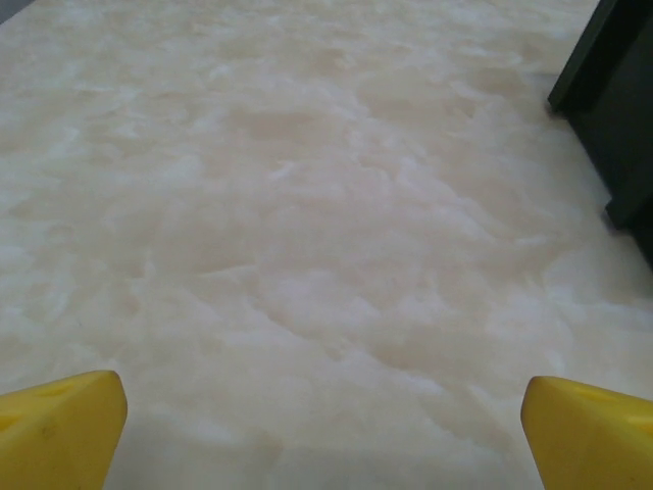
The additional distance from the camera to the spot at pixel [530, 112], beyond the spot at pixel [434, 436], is 11 cm.
